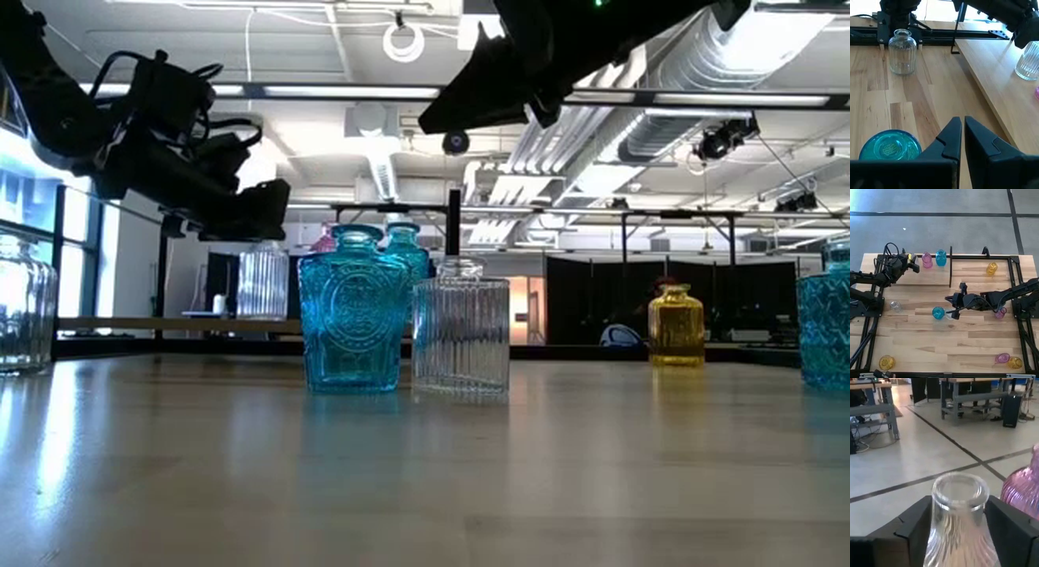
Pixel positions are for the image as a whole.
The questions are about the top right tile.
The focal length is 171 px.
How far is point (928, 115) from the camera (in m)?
0.343
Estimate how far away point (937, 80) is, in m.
0.423
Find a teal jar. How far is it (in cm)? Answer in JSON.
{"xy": [891, 148], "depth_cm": 18.9}
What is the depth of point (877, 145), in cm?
18.9
